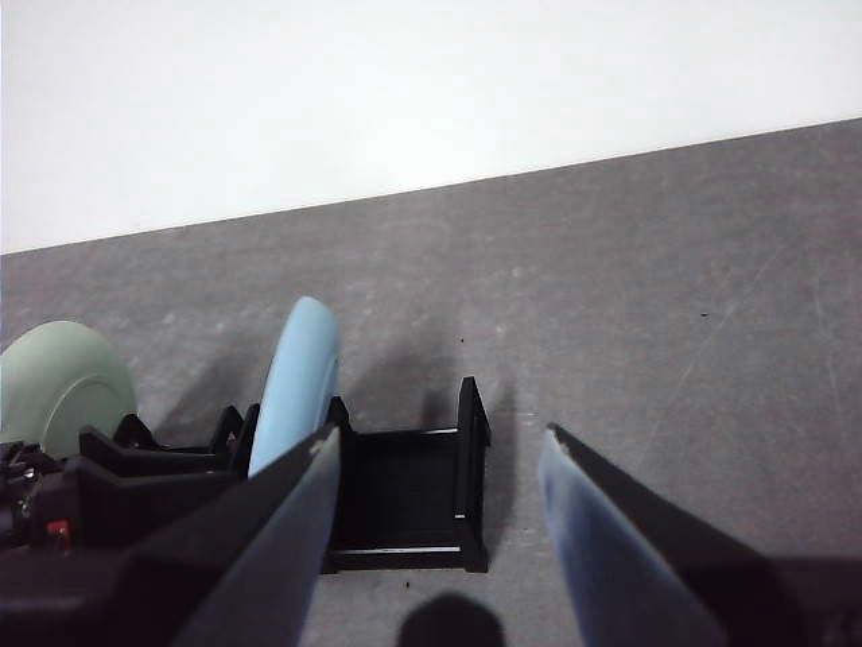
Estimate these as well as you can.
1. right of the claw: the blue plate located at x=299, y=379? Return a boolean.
false
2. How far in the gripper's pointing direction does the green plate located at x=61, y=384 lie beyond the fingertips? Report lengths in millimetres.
280 mm
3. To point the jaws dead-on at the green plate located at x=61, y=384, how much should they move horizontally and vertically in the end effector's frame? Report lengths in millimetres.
275 mm to the left; 130 mm down
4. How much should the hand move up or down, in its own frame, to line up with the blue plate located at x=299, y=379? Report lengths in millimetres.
91 mm down
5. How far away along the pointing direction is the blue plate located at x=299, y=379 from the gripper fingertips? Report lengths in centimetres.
21 cm
